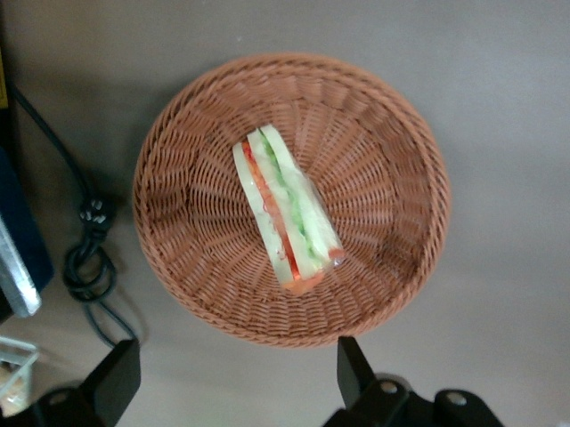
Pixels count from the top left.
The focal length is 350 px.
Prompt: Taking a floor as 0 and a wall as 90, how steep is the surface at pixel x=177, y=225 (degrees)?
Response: 59°

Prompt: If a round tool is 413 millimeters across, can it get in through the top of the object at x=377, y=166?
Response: Nope

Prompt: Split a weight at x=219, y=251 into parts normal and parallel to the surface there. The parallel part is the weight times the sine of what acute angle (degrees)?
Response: 3°

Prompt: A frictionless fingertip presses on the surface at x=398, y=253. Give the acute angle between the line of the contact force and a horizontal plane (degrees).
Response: 30°

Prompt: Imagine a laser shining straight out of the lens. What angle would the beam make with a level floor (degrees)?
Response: 68°

